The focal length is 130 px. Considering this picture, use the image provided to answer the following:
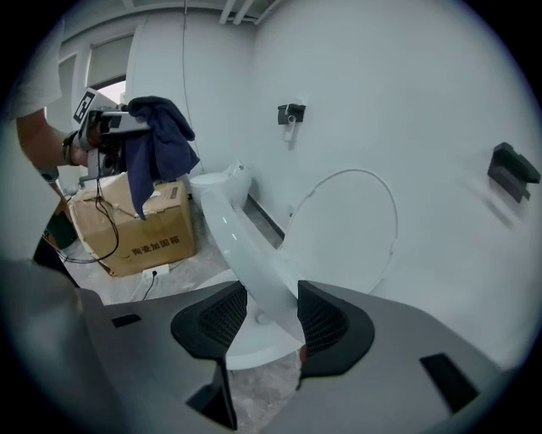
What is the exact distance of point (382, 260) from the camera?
24.0 cm

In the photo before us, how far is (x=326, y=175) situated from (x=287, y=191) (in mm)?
393

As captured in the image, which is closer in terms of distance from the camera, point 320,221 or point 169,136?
point 169,136

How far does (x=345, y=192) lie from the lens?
322mm

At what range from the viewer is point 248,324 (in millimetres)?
511

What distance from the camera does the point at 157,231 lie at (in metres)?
0.650

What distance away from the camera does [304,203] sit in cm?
44.6

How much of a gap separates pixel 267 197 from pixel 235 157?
0.820m

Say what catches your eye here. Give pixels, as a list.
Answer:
- seat ring (246, 254)

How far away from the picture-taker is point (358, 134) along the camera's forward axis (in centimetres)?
45.1

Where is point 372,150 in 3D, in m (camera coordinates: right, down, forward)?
(0.422, -0.293, 0.424)

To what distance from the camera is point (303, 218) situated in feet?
1.488

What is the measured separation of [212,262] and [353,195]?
97.2 cm

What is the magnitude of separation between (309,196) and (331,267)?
9.54 inches

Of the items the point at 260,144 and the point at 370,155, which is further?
the point at 260,144

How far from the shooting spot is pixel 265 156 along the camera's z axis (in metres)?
1.183

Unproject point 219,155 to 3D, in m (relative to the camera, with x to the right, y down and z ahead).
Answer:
(-0.696, -0.842, 1.514)

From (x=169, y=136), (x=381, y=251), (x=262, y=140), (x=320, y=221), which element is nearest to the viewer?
(x=169, y=136)
